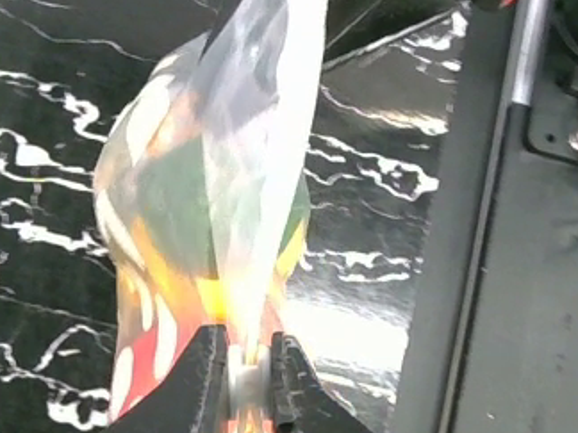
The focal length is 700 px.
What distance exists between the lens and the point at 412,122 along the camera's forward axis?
46.7 cm

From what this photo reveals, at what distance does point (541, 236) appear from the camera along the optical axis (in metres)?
0.460

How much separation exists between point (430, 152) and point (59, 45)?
0.250 m

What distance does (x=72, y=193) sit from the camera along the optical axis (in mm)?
427

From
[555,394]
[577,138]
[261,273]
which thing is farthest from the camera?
[577,138]

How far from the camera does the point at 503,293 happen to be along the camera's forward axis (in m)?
0.449

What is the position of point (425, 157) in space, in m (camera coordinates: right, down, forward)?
(0.089, -0.038, 0.463)

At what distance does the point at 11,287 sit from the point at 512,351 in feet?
1.028

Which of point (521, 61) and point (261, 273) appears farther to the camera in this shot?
point (521, 61)

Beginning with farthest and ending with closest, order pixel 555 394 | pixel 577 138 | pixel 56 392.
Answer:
1. pixel 577 138
2. pixel 555 394
3. pixel 56 392

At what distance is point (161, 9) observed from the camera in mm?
460

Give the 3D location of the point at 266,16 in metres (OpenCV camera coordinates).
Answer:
(-0.005, -0.044, 0.156)

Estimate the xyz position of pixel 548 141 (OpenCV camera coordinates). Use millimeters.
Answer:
(172, -49, 472)

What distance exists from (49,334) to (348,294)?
185 mm

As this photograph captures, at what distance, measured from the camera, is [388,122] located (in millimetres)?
465

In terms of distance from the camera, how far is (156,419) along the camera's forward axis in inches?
3.59

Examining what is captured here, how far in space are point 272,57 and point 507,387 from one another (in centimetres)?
34.9

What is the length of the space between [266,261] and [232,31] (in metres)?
0.055

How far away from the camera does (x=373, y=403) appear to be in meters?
0.426

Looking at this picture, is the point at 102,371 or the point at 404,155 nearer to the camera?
the point at 102,371

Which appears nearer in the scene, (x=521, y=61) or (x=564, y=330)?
(x=564, y=330)

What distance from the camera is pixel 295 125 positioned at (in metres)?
0.143

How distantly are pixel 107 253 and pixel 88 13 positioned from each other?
159mm
